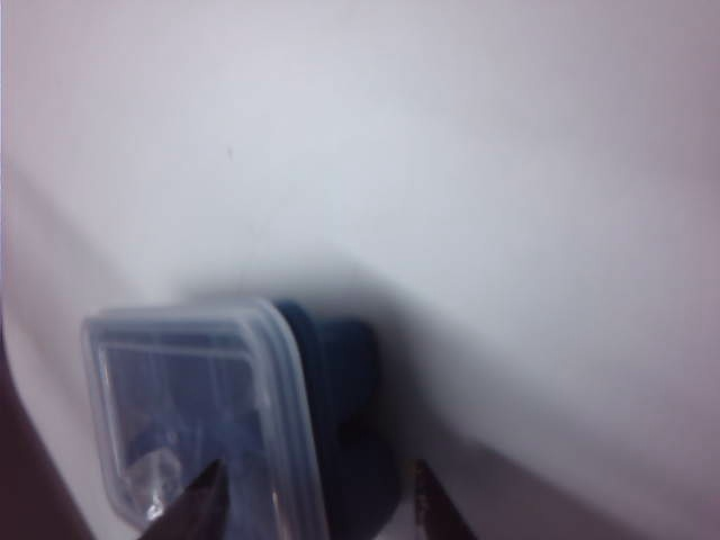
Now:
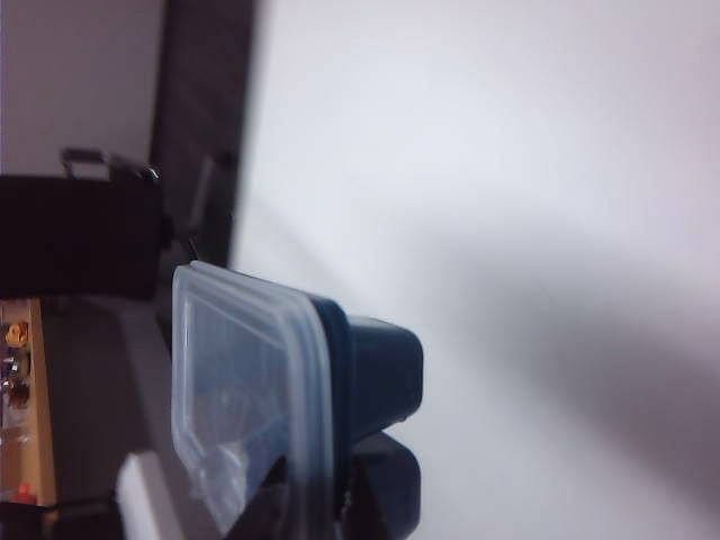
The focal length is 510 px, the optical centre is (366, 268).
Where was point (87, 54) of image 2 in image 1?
out of view
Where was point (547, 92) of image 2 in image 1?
out of view
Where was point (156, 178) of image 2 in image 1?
out of view
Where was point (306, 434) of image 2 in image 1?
moved
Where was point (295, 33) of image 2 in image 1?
out of view
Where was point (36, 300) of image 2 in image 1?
out of view
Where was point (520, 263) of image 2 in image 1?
[212, 132]
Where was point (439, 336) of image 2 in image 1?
[164, 255]
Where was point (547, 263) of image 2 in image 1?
[234, 123]
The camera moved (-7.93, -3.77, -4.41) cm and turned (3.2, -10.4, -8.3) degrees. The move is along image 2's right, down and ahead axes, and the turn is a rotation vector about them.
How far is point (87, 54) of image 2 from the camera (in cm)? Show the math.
Same point in image 1: out of view, so can't triangulate
Depth ≈ 277.9 cm
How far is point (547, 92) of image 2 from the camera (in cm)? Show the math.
Same point in image 1: out of view, so can't triangulate
Depth ≈ 21.0 cm
